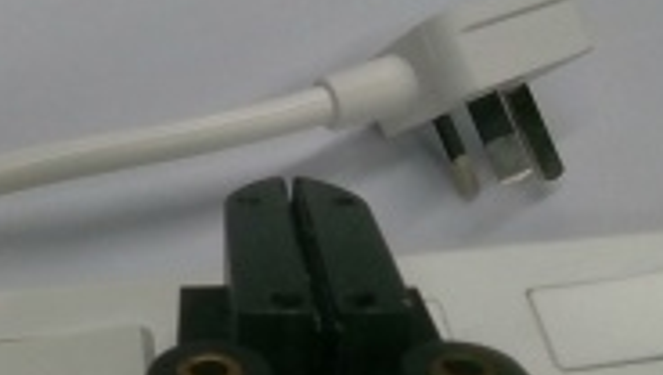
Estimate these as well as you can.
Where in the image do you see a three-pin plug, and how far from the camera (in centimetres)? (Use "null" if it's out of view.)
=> <499, 77>, 15 centimeters
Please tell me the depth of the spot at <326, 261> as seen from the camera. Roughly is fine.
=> 9 centimeters or so.
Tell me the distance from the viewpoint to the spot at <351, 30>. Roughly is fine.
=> Estimated at 19 centimeters.
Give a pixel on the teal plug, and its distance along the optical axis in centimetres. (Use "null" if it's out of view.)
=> null
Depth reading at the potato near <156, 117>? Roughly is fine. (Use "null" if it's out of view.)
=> null
